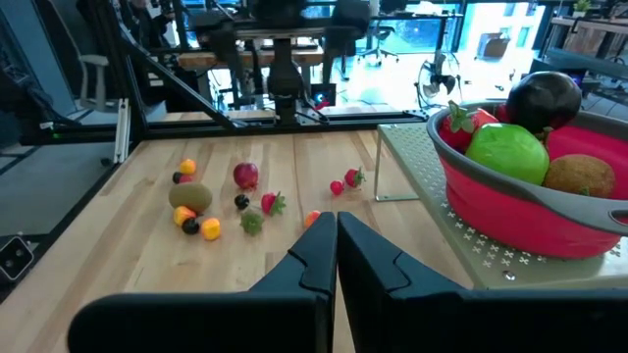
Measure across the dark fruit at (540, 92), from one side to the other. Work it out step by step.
Physical size: about 5.1 cm
Opposite edges: (535, 73), (551, 127)
Size in pixels = sqrt((551 - 535)^2 + (127 - 73)^2) = 56 px
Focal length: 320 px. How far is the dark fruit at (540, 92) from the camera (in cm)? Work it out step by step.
Distance from the camera = focal length * physical size / size in pixels = 320 * 5.1 / 56 = 29.1 cm
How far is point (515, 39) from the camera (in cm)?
359.1
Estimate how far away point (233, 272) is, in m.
0.424
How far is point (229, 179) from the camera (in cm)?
62.1
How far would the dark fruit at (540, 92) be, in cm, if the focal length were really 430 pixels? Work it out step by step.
Distance from the camera = focal length * physical size / size in pixels = 430 * 5.1 / 56 = 39.2 cm
